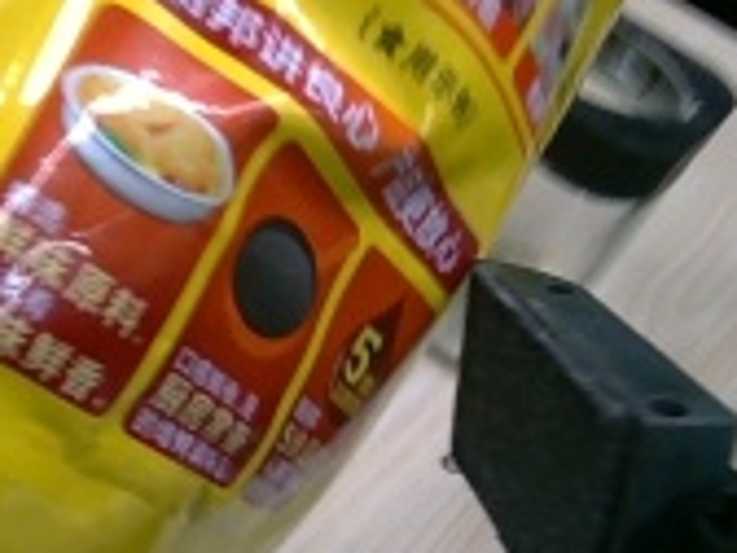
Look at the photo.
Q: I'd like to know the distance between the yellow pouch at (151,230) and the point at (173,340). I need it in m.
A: 0.010 metres
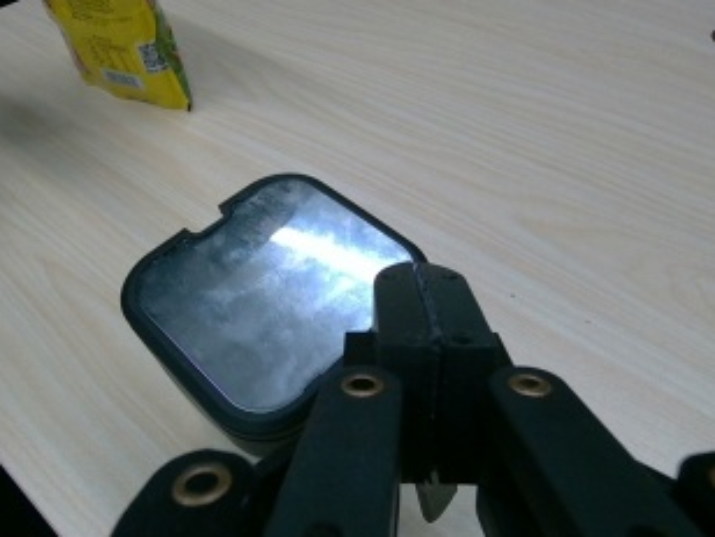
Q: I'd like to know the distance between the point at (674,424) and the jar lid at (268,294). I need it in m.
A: 0.174 metres
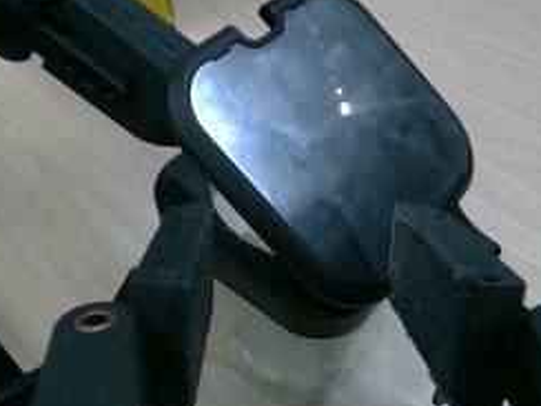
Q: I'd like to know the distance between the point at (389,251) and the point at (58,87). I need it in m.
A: 0.255 metres
